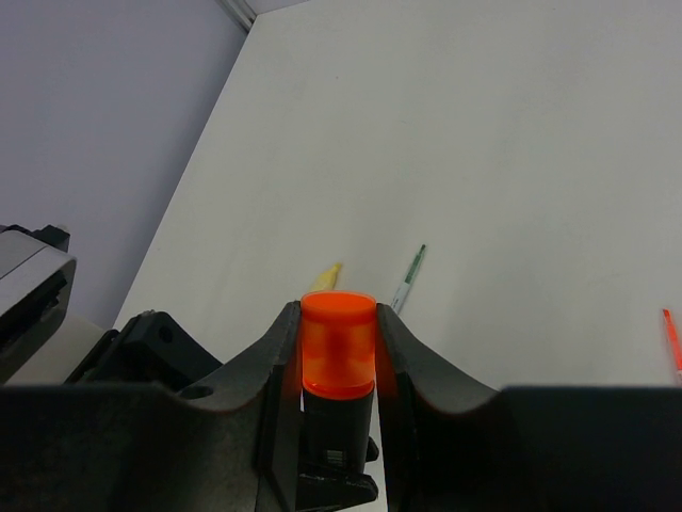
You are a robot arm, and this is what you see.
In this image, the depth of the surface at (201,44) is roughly 750 mm.
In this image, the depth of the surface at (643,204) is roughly 347 mm.
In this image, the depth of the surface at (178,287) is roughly 608 mm.
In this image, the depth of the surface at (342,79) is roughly 598 mm.
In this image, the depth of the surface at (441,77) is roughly 507 mm.
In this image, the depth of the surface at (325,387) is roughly 144 mm.
